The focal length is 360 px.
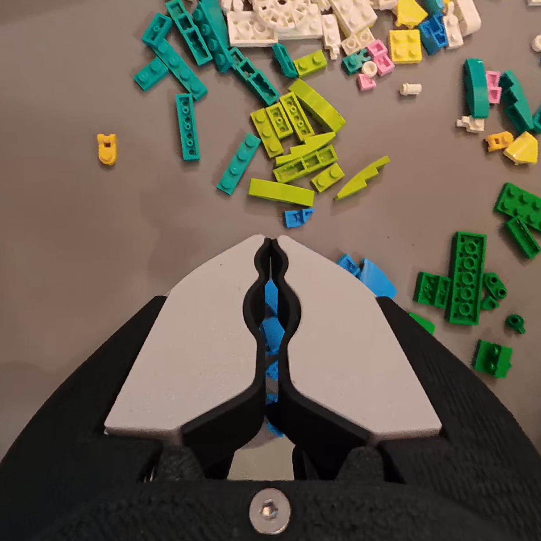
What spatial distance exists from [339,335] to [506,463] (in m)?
0.04

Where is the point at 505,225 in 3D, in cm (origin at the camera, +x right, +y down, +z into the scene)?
(12.5, -2.4, 18.9)

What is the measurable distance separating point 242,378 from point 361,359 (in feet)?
0.09

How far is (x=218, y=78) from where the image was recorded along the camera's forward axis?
180 millimetres

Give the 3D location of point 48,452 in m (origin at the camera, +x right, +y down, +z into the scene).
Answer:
(-0.037, 0.031, 0.062)

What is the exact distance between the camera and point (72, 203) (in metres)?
0.17

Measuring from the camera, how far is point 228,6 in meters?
0.17

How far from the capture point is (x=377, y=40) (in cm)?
18.2

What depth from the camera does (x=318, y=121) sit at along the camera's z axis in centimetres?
18.3

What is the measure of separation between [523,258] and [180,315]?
0.19 meters

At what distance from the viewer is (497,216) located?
0.19m

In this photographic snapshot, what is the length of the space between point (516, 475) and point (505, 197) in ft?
0.57

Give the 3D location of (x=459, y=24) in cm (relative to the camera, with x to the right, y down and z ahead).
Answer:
(10.0, -13.0, 18.6)

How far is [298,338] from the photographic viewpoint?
0.08 m

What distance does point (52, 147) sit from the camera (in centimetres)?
17.4

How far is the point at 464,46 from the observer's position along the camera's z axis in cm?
19.0

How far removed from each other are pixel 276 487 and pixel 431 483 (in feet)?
0.08
